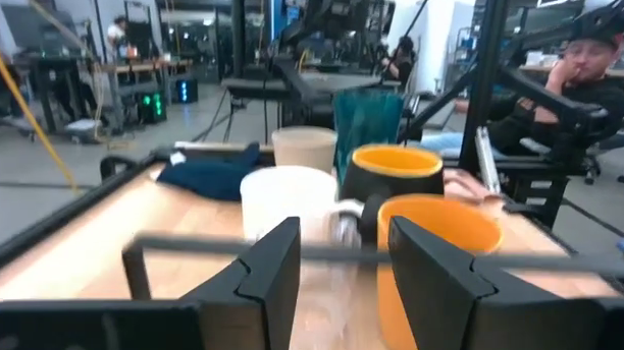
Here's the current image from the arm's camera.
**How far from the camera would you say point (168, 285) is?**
approximately 0.38 meters

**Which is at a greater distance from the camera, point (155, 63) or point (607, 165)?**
point (155, 63)

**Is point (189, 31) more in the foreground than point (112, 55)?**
nope

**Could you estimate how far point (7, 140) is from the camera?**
approximately 3.94 meters

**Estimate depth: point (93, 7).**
approximately 4.05 meters

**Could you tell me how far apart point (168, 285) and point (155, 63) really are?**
approximately 5.15 meters

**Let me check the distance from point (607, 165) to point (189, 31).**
approximately 5.92 meters

